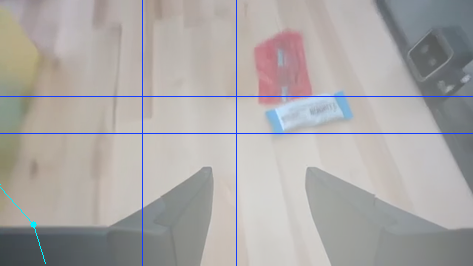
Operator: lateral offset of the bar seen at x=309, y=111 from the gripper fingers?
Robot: 6.7 cm to the right
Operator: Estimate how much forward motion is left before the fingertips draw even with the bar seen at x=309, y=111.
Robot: 16.0 cm
